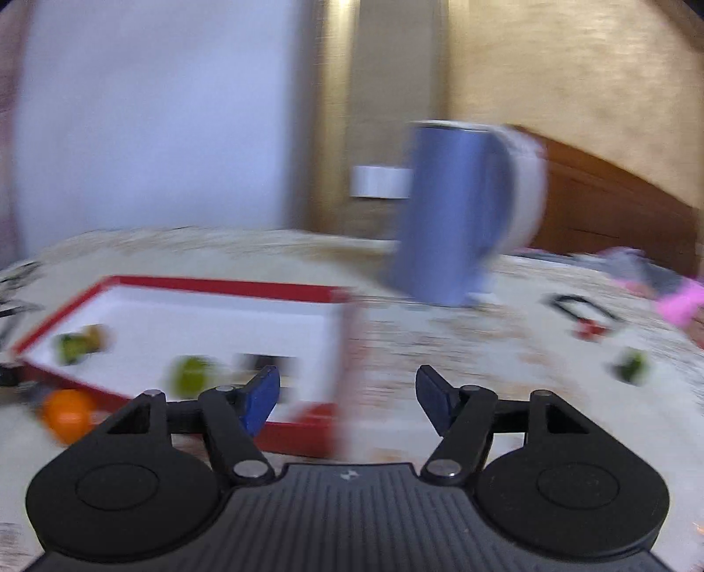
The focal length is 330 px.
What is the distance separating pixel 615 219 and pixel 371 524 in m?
1.472

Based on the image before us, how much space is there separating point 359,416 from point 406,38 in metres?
0.978

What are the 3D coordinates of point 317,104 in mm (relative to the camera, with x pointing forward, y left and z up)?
(778, 84, 510)

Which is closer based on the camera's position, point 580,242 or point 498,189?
point 498,189

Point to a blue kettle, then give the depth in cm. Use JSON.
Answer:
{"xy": [458, 211], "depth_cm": 36.5}

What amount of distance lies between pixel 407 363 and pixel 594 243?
1.148 m

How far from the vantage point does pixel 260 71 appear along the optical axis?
790 mm

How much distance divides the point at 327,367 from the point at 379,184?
28.38 inches

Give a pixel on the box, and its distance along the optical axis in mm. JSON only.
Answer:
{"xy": [220, 284], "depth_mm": 346}

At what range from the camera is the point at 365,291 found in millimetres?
429

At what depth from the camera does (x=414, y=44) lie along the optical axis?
0.738 m

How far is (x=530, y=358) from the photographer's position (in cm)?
29.9

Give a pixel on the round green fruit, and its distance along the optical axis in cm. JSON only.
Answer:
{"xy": [192, 374], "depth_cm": 21.6}

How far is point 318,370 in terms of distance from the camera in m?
0.272

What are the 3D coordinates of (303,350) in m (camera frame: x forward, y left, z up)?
(0.297, 0.041, -0.052)

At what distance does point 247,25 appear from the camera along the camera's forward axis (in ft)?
2.358

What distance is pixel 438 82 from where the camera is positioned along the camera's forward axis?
31.03 inches

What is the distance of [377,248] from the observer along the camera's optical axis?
60.9 centimetres

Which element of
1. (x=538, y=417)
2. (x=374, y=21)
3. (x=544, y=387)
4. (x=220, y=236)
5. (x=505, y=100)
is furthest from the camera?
(x=505, y=100)
